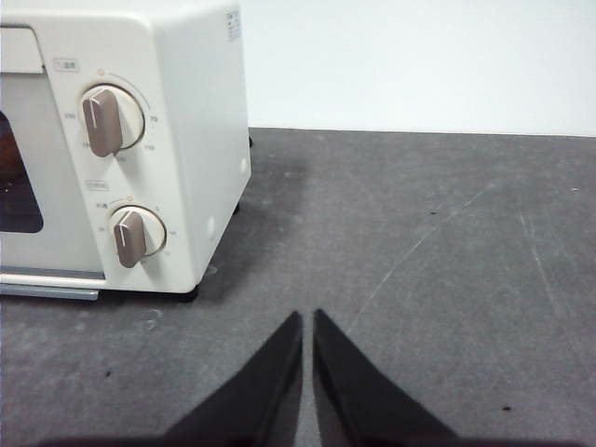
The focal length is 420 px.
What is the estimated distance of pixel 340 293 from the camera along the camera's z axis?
33.6 centimetres

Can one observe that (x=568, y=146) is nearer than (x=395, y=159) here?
No

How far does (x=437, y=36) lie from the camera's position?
0.610 meters

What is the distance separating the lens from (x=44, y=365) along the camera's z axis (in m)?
0.273

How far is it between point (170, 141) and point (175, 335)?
13.9 centimetres

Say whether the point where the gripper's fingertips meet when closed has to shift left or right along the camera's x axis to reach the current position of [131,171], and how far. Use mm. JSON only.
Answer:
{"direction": "left", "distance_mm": 104}

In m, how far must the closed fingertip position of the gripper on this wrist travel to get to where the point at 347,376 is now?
0.042

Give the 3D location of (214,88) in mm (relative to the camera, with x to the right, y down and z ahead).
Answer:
(-67, -100, 313)

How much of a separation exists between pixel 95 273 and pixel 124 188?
77 millimetres

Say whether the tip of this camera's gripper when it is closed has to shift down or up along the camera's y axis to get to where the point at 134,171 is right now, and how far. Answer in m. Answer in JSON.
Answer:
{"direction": "up", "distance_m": 0.060}

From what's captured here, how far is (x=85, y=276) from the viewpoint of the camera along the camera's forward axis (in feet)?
0.969

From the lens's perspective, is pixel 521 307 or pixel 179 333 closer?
pixel 179 333

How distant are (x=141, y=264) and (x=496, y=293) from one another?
27.0 centimetres

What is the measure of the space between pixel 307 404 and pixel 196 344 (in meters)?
0.090

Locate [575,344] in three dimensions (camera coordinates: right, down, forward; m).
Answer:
(0.186, 0.084, 0.290)

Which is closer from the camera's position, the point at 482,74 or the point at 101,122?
the point at 101,122

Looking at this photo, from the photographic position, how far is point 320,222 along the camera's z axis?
0.436 metres

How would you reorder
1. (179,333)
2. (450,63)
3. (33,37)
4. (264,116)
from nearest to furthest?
(33,37) → (179,333) → (450,63) → (264,116)

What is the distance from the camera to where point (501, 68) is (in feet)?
2.052

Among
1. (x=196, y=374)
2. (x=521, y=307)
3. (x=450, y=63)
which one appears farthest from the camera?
(x=450, y=63)

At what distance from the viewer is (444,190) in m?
0.501

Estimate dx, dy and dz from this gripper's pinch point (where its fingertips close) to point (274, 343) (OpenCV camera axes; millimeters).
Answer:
(-8, -2, -26)

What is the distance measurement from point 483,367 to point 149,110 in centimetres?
25.7

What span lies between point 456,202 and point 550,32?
1.072 feet

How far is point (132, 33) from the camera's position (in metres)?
0.211

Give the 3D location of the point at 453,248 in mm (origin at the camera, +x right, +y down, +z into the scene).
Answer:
(139, 24, 394)

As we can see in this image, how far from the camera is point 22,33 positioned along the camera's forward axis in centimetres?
21.5
